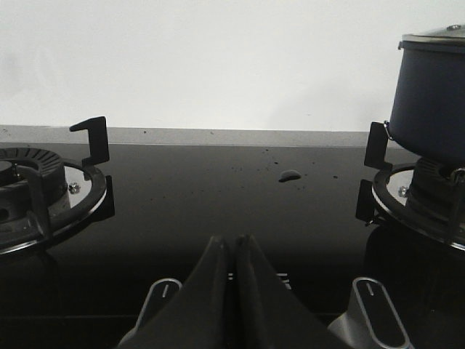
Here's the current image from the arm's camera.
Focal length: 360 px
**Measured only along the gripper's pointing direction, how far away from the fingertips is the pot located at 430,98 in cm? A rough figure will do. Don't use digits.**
eighteen centimetres

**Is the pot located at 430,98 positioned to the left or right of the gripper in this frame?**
right

